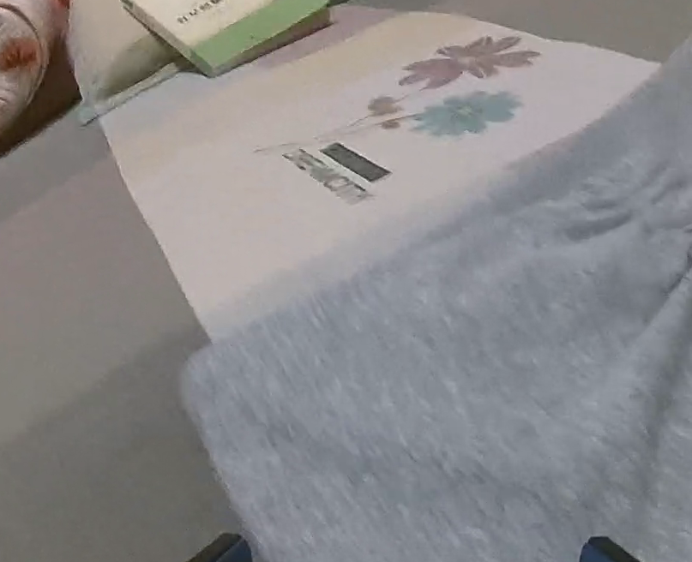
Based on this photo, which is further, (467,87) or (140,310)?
(467,87)

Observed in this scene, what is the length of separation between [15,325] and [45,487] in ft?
0.523

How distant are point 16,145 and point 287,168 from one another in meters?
0.628

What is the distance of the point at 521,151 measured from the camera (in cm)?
33.6

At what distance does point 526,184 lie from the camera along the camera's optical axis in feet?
0.916

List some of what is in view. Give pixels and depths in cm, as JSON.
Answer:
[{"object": "book", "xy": [225, 11], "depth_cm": 71.0}, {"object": "light blue garment", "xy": [508, 417], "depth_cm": 17.5}, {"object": "bed", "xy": [21, 366], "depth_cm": 32.0}]

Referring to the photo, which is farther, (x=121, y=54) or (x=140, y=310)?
(x=121, y=54)

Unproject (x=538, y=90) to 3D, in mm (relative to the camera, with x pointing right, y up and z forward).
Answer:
(123, 131, 400)

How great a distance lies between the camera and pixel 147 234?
38.8cm

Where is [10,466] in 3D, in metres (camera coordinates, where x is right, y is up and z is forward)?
(-0.156, -0.077, 0.255)

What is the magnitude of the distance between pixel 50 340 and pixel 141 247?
81 mm

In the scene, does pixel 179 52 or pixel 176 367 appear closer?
pixel 176 367

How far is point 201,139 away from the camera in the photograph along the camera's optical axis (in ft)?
1.666

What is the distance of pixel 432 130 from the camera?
389 mm

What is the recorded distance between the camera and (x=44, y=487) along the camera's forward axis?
23.6 cm

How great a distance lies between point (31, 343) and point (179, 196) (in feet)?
0.464

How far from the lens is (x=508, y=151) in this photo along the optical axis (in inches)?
13.42

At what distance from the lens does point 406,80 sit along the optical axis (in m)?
0.479
